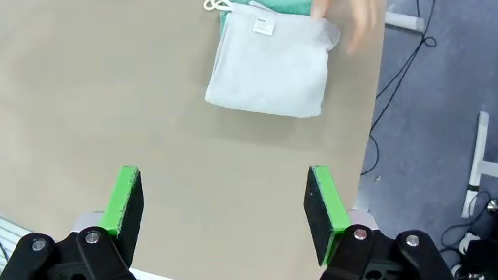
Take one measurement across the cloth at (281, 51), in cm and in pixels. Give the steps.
Physical size ≈ 16.8 cm
Endpoints: (219, 41), (327, 60)
Size in pixels = √((327 - 219)² + (60 - 41)²) = 110 px
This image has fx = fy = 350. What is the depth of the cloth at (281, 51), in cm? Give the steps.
Depth = focal length × physical size / size in pixels = 350 × 16.8 / 110 = 53.5 cm
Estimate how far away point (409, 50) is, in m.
1.40
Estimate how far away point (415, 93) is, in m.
1.38
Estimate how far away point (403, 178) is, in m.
1.36
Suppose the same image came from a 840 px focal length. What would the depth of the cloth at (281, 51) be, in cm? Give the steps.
Depth = focal length × physical size / size in pixels = 840 × 16.8 / 110 = 128.3 cm
